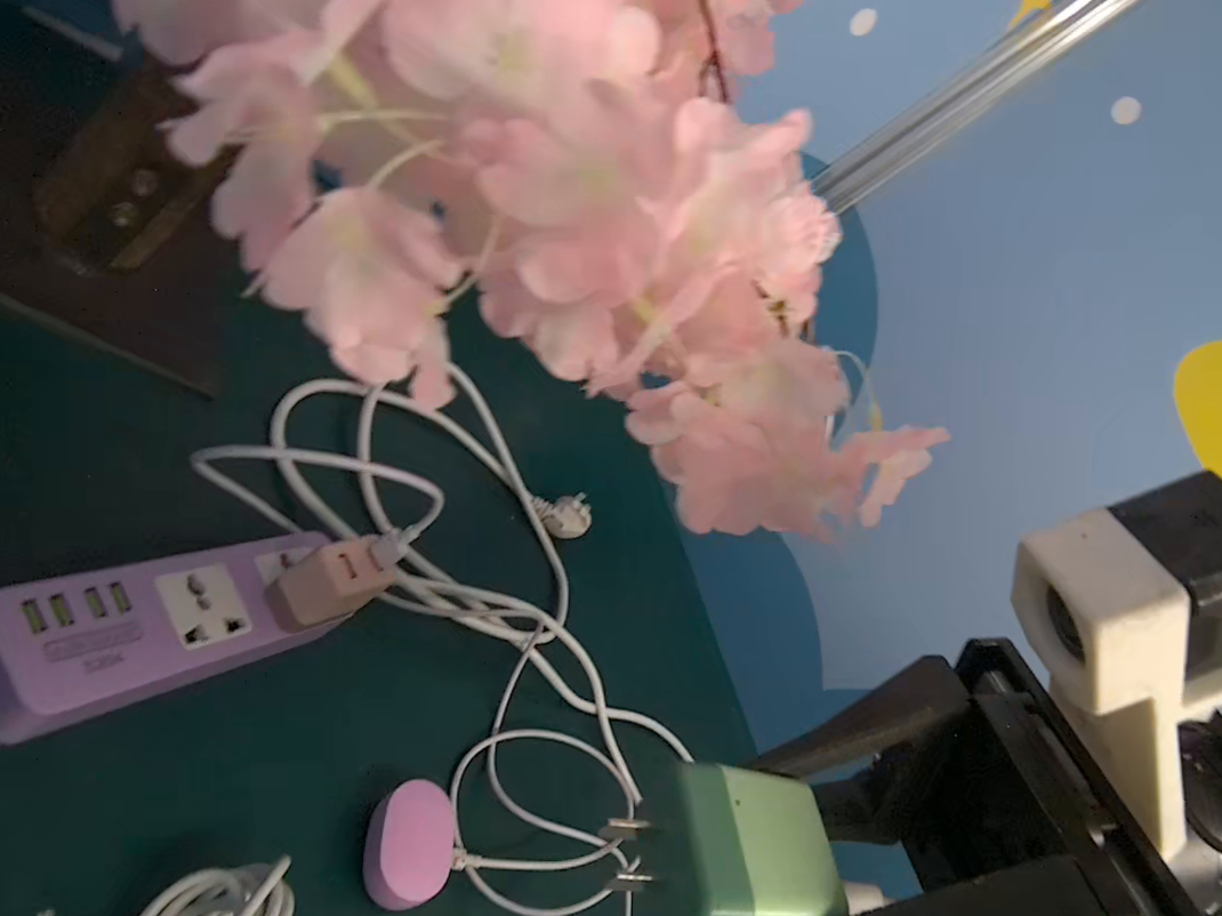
Prompt: How far does the camera sit from the green charger block at pixel (741, 866)? [millimeters] A rough figure will do. Tell me briefly.
Response: Maybe 172 mm.

Prompt: In the real world, how wide is the purple oval headset case at pixel (407, 845)? [millimeters] A rough figure will do. Tell me briefly.
Response: 46 mm

Prompt: Please determine how far apart the purple oval headset case at pixel (407, 845) and the purple power strip at pixel (129, 631) are. [millimeters] A rough figure will do. Tell me briefly.
Response: Straight line: 160 mm.

